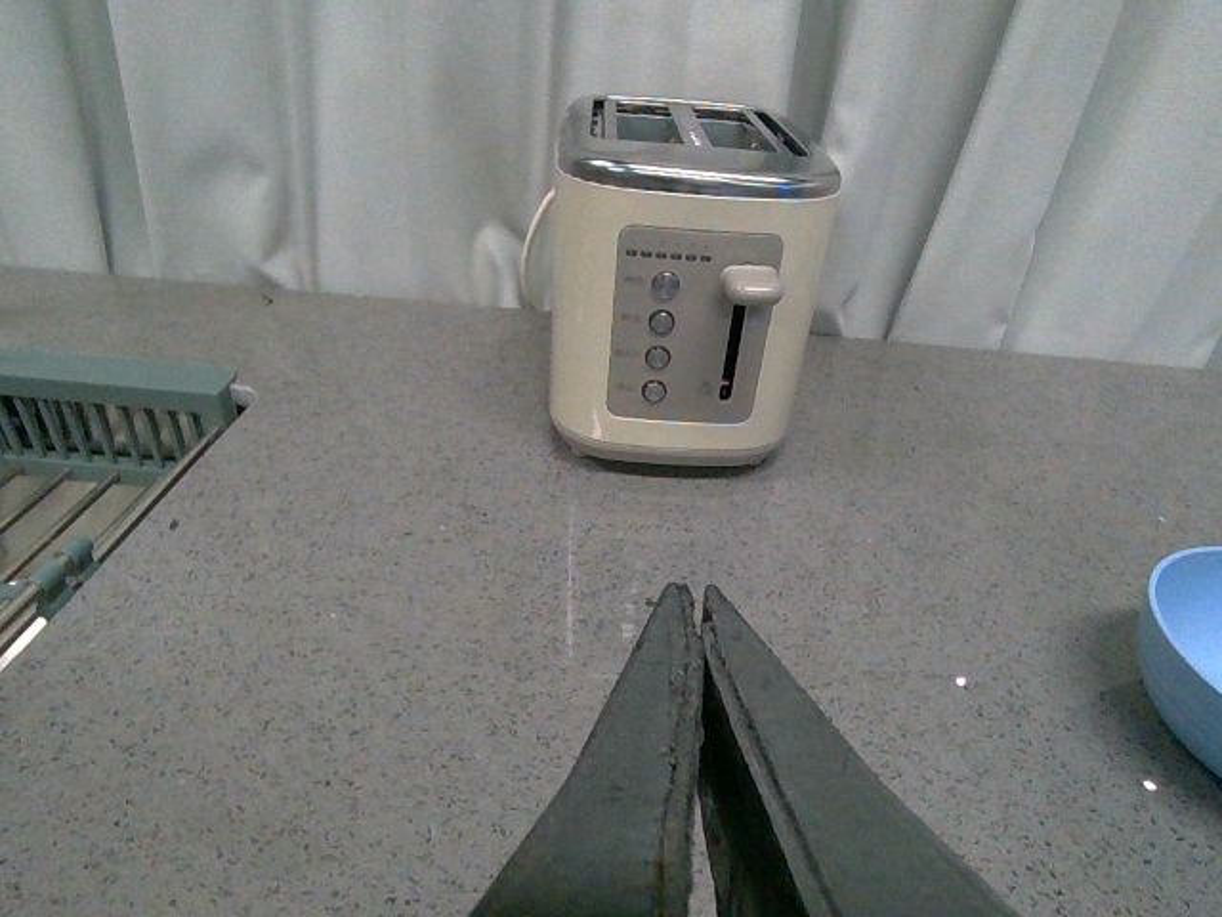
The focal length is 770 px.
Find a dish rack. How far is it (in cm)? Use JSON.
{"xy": [100, 430], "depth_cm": 56.9}
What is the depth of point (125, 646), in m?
0.338
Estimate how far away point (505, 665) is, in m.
0.341
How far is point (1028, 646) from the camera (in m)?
0.375
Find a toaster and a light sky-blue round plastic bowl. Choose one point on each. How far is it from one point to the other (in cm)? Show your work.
Toaster: pixel (694, 205), depth: about 38.0 cm
Light sky-blue round plastic bowl: pixel (1190, 591), depth: about 35.8 cm
Difference in the image plane: about 30.1 cm
Depth difference = 38.0 - 35.8 = 2.2 cm
Distance = sqrt(difference in the image plane^2 + depth difference^2) = sqrt(30.1^2 + 2.2^2) = 30.2 cm
